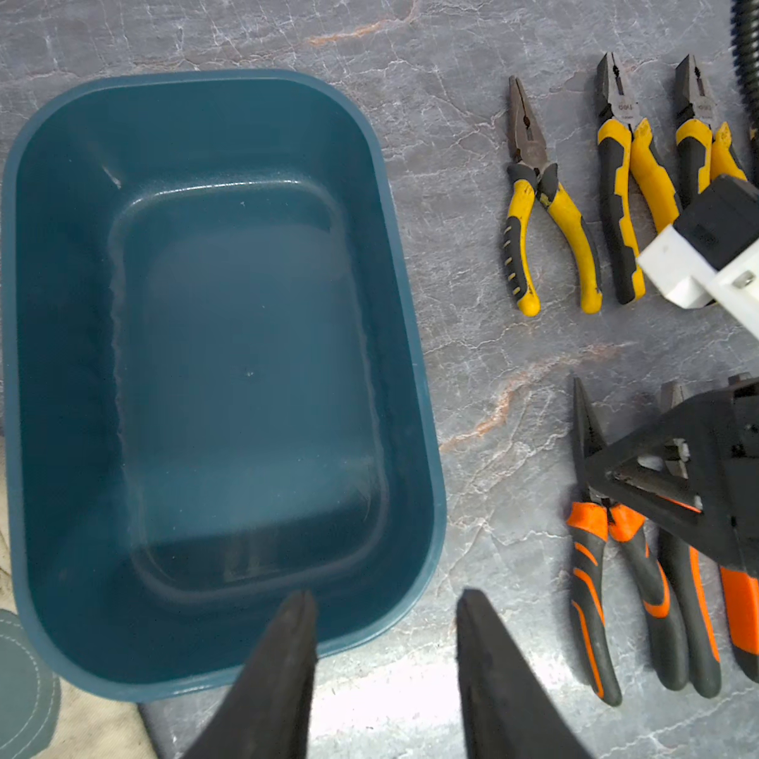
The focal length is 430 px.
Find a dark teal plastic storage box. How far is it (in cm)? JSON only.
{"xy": [226, 472], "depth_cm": 22.8}
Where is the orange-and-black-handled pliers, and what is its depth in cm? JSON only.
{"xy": [601, 517], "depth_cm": 23.8}
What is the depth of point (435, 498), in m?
0.179
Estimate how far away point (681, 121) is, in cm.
30.8
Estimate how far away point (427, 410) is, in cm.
18.5
